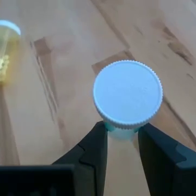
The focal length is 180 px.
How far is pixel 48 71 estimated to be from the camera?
0.181 meters

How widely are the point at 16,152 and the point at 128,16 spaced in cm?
17.5

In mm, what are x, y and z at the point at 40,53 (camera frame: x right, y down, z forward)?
(-62, -49, 194)

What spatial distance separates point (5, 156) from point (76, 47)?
122 mm

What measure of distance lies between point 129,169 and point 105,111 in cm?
8.2

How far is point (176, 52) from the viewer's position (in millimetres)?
162

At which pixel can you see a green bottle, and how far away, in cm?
(128, 93), 6.6 cm

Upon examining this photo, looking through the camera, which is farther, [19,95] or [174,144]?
[19,95]

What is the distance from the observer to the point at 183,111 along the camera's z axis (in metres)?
0.139

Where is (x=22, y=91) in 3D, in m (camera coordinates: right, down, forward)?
(-0.074, -0.007, 0.177)

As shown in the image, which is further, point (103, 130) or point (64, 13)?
point (64, 13)

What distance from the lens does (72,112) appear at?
0.516ft

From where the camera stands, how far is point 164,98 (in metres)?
0.146

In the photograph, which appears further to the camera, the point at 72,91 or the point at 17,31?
the point at 17,31

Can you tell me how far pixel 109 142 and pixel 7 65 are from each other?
133mm

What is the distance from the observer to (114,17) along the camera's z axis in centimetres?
19.5

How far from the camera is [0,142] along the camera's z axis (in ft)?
0.519

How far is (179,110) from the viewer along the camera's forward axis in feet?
0.457
